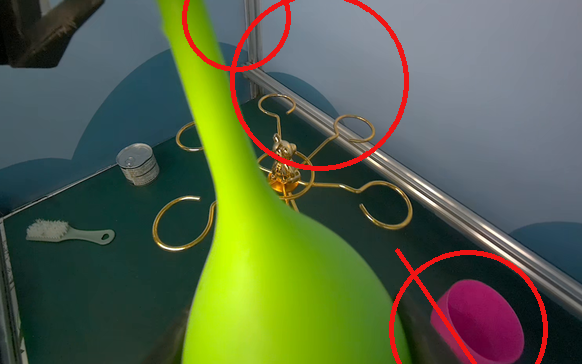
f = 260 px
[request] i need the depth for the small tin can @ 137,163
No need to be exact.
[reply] 60 cm
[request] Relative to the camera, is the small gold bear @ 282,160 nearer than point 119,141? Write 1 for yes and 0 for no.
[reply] 1
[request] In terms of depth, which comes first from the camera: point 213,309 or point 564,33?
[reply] Point 213,309
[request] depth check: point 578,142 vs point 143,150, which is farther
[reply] Point 143,150
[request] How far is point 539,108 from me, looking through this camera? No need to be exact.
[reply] 39 cm
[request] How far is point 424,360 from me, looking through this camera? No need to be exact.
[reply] 7 cm
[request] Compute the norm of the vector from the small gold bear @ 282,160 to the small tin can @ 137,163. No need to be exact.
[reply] 48 cm
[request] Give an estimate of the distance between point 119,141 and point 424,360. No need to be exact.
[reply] 83 cm
